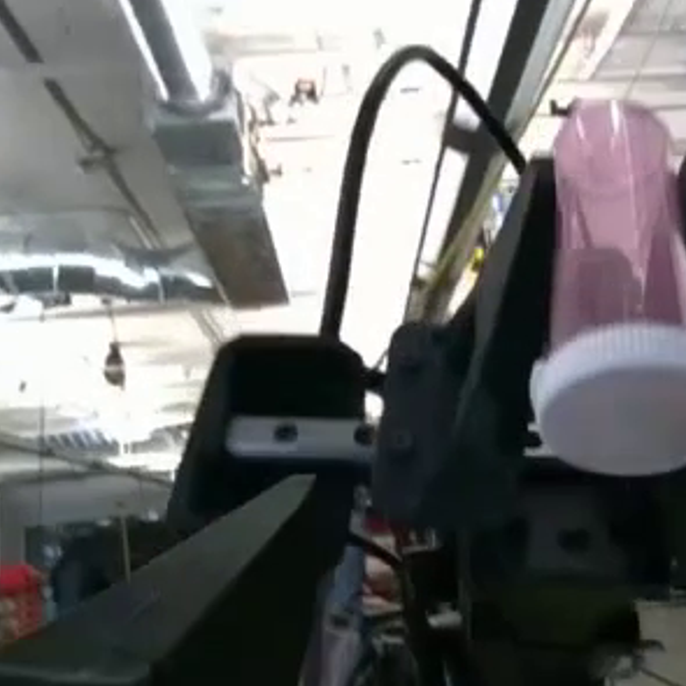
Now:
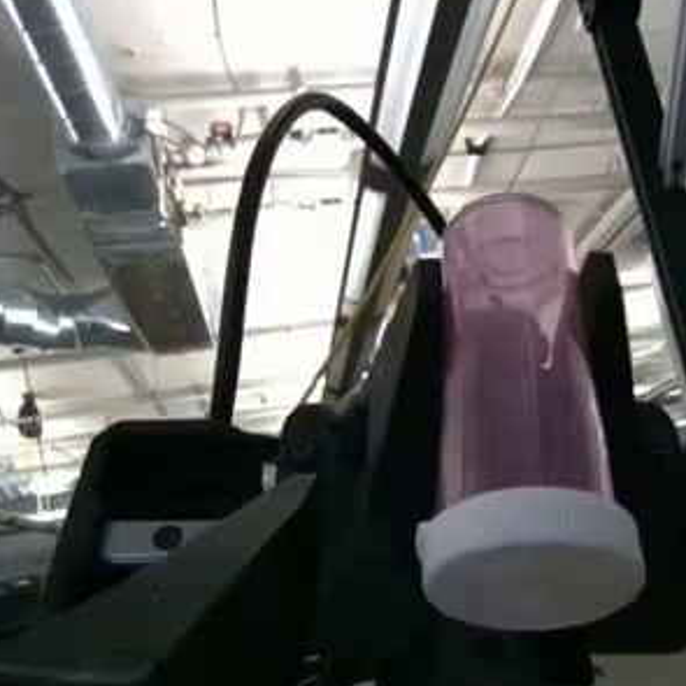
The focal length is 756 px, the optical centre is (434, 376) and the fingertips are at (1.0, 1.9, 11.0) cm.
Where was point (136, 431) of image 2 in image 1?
[254, 345]
